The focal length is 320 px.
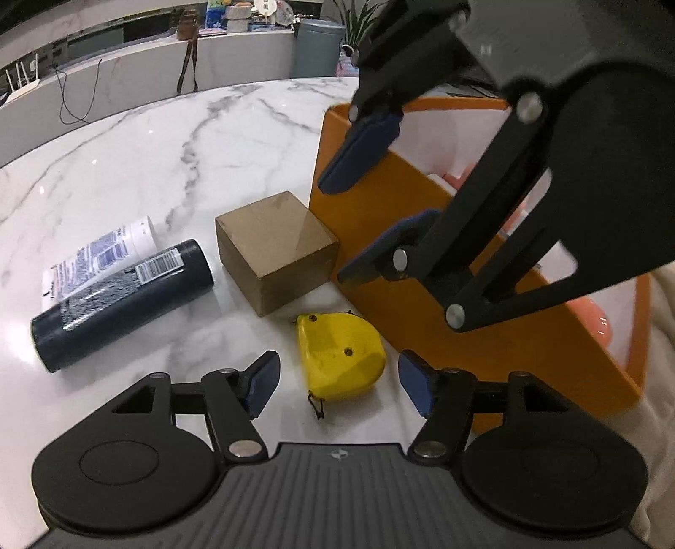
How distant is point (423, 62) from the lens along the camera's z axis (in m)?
0.086

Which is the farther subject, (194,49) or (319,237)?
(194,49)

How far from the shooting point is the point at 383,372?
0.199 metres

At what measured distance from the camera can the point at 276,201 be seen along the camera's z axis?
8.22 inches

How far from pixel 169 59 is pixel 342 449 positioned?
5.663 feet

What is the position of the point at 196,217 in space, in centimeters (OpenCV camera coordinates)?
(-12.2, -5.5, 25.0)

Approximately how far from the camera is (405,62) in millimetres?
90

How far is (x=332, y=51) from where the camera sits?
135.3 cm

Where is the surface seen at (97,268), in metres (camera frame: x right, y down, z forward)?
(-0.170, -0.009, 0.175)

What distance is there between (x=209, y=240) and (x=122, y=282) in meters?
0.087

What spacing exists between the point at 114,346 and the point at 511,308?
0.720ft

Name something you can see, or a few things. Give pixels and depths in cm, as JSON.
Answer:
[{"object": "white tube", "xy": [101, 253], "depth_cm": 18.0}, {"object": "brown cardboard box", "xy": [276, 251], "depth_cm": 18.3}, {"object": "grey counter", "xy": [126, 80], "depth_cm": 101.6}, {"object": "orange bin", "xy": [484, 338], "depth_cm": 14.4}, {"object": "yellow tape measure", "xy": [339, 354], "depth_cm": 17.8}, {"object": "marble table", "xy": [168, 148], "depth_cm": 30.6}]

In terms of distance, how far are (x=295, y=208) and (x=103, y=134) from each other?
35.0 cm

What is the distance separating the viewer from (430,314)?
168 mm

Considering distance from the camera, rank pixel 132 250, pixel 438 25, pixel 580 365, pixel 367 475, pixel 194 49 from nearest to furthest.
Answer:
pixel 367 475
pixel 438 25
pixel 580 365
pixel 132 250
pixel 194 49

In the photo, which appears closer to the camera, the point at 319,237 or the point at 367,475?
the point at 367,475

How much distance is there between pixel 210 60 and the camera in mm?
1225

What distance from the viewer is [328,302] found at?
0.224 m
